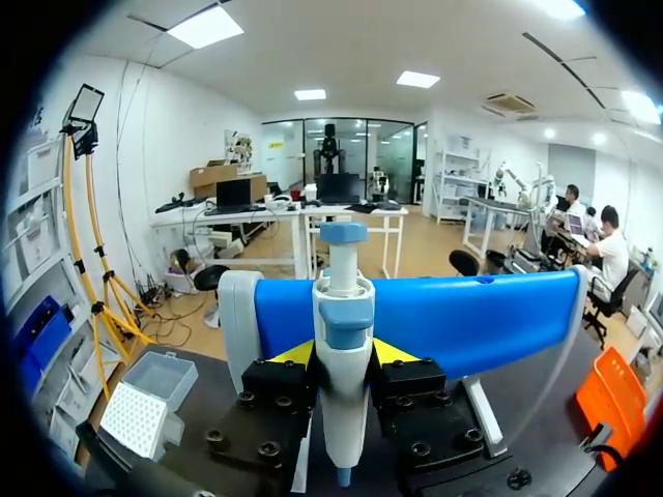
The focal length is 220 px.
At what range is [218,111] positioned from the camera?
2.638 metres

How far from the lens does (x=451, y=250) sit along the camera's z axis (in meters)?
2.830

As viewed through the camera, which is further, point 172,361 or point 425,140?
point 425,140

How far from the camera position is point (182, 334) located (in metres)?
1.313

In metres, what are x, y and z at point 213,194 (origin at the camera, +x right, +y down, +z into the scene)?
(-1.777, -0.904, 2.580)

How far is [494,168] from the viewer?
3.723 m

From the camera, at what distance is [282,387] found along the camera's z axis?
6.7cm

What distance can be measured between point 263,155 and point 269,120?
3.205 feet

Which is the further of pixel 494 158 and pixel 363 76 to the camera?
pixel 494 158

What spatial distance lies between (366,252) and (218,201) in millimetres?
1811

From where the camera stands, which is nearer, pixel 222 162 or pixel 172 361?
pixel 172 361

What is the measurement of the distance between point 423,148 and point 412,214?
1952 mm

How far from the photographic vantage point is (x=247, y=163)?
13.540 ft

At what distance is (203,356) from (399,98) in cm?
504.4

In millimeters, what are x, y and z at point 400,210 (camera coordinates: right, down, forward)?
(437, -366, 1590)

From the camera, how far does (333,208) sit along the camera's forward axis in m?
1.632

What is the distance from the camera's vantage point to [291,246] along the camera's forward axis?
9.582 feet
